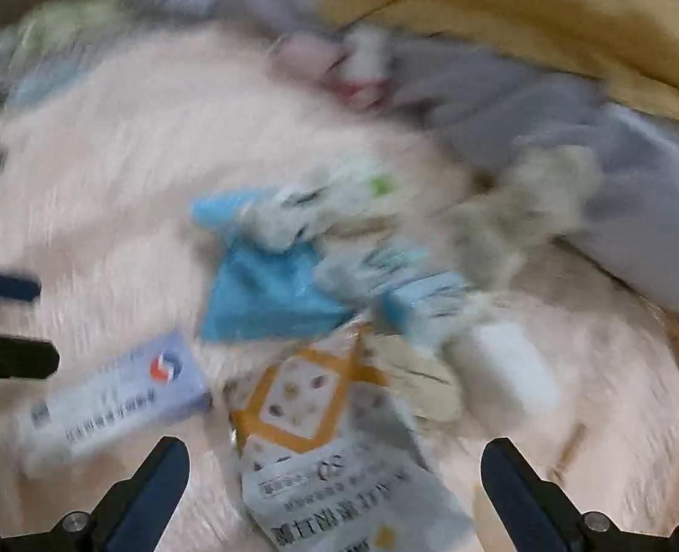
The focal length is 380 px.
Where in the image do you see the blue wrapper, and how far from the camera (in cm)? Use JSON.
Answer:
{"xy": [264, 289], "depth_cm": 21.5}

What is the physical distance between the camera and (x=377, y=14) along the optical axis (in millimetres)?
384

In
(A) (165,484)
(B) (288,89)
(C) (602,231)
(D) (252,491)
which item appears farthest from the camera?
(B) (288,89)

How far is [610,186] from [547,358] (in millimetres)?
124

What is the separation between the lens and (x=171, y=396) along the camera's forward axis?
167 mm

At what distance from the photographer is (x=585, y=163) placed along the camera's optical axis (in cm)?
19.2

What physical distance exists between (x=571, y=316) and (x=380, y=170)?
199mm

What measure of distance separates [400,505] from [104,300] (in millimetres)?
223

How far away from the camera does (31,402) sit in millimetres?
163

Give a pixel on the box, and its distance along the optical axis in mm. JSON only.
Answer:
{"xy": [112, 400], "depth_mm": 161}

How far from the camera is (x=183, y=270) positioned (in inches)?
9.84

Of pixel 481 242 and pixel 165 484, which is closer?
pixel 165 484

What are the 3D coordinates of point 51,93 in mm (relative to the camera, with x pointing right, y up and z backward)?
(-518, 369, -486)

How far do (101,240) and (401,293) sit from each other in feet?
0.767

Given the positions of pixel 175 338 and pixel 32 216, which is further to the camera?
pixel 32 216

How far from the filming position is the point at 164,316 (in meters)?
0.222

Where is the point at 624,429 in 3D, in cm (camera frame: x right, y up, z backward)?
(18.0, -8.6, -17.1)

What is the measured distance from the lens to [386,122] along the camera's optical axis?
1.337ft

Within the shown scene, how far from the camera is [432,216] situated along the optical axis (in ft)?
0.996
